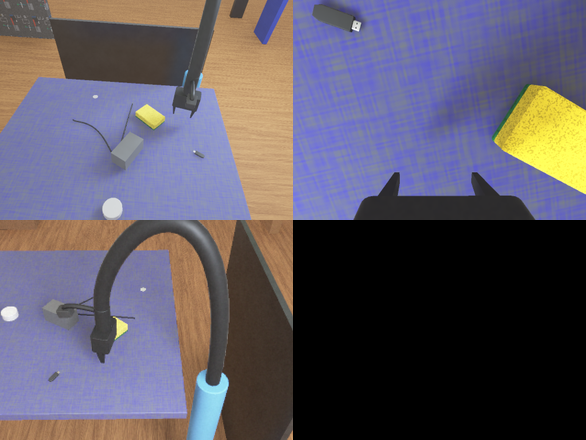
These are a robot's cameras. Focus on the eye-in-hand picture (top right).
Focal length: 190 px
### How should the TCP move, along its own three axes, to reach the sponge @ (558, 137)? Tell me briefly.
0.111 m right, 0.031 m up and 0.013 m forward.

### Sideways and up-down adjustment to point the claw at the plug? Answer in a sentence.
Correction is 0.086 m left and 0.133 m up.

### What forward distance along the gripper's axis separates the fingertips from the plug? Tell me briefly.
About 0.034 m.

